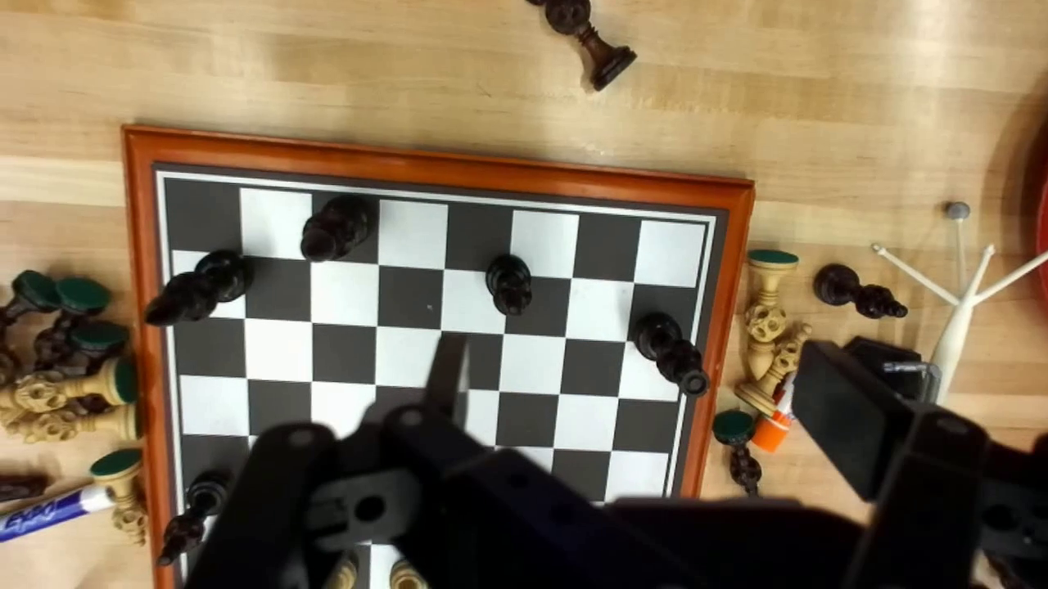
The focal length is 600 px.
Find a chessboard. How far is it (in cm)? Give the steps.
Pixel: (307, 352)
Edge pixels: (139, 339), (733, 302)
Size in the image = sqrt((733 - 139)**2 + (339 - 302)**2) = 595 px
True size ~ 36.8 cm
Depth = focal length * true size / size in the image = 600 * 36.8 / 595 = 37.1 cm
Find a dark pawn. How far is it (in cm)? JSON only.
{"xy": [838, 289], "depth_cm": 38.9}
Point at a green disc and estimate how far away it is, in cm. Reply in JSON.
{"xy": [118, 460], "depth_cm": 38.2}
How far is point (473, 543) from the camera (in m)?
0.092
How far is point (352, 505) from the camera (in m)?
0.109
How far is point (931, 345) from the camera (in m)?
0.425
